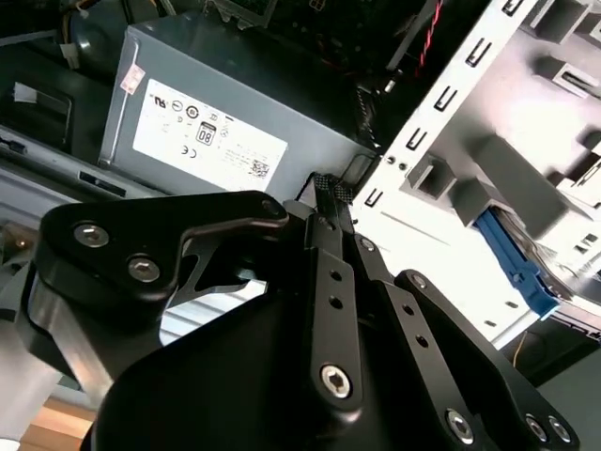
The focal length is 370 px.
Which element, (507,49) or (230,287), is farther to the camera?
(507,49)

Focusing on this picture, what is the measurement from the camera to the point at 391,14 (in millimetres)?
282

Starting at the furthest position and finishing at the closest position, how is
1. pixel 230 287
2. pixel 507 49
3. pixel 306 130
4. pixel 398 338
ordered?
1. pixel 507 49
2. pixel 306 130
3. pixel 230 287
4. pixel 398 338

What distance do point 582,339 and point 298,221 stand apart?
6.494 ft

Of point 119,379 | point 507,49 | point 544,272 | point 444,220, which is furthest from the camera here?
point 444,220

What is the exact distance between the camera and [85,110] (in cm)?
27.9

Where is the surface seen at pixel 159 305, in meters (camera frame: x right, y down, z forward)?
(-0.027, 0.016, 0.070)

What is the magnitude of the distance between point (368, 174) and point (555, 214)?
0.13 m

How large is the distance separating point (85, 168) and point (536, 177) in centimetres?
30.2

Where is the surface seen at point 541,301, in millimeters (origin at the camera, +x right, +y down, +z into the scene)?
(167, 53, 254)

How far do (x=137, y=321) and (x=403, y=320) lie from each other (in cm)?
5.8

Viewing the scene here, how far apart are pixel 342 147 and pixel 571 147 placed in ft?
0.90

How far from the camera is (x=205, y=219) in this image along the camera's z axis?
9.4 centimetres

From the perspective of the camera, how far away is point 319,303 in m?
0.08

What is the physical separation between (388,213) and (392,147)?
0.746 feet

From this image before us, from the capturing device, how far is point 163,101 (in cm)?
19.2

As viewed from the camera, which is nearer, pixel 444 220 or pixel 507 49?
pixel 507 49

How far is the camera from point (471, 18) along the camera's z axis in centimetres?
15.7

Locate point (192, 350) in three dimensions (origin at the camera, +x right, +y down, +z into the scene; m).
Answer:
(-0.019, 0.023, 0.066)

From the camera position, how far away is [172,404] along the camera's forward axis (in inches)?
2.21

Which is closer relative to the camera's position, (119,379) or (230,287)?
(119,379)

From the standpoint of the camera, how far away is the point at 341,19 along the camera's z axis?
285 mm

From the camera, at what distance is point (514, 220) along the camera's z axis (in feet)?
1.11
